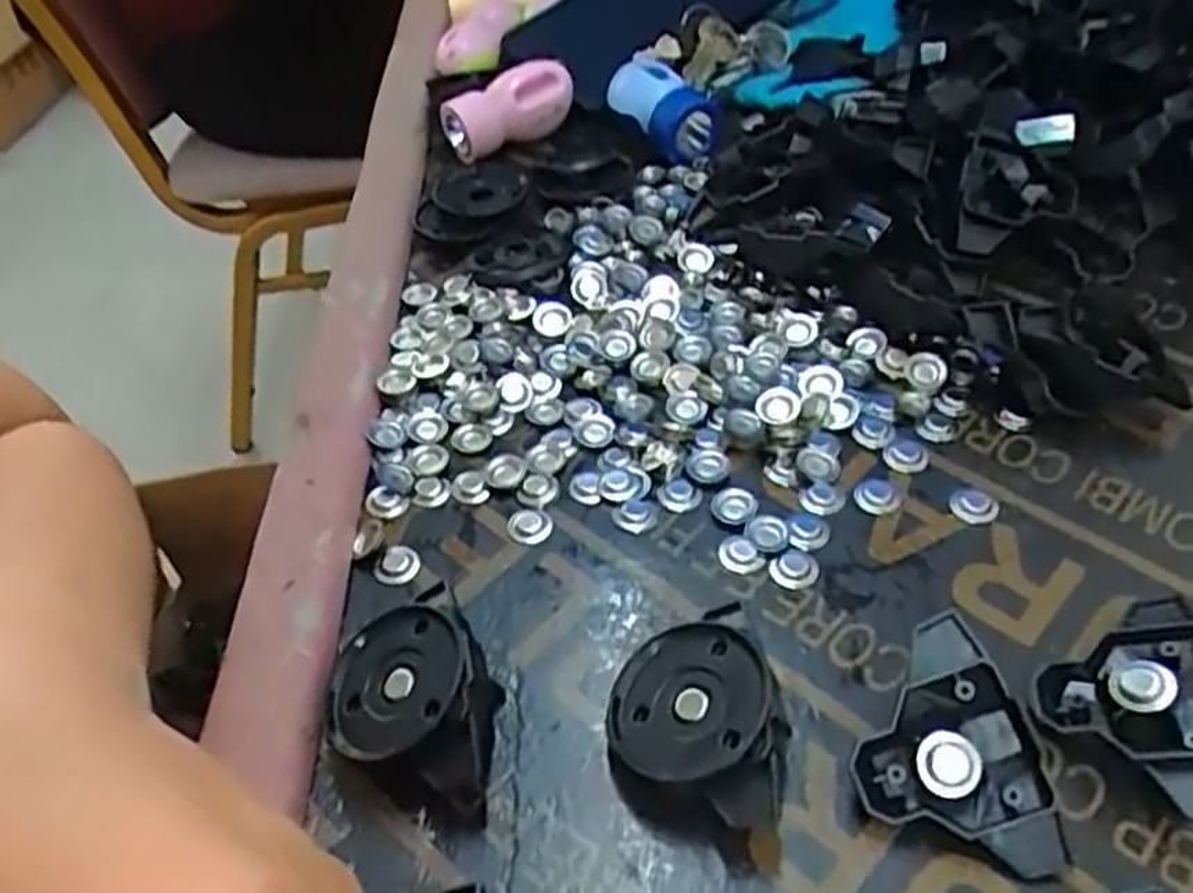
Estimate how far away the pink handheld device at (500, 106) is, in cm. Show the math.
Opposite edges: (448, 142), (572, 80)
Real size ≈ 6.8 cm
Size in pixels = √((572 − 448)² + (142 − 80)²) = 139 px
Focal length ≈ 940 px
Depth = focal length × real size / size in pixels = 940 × 6.8 / 139 = 46.0 cm
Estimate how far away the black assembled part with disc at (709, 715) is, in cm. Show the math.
Opposite edges: (737, 602), (737, 829)
Real size ≈ 5.8 cm
Size in pixels = 829 − 602 = 227 px
Depth = focal length × real size / size in pixels = 940 × 5.8 / 227 = 24.0 cm
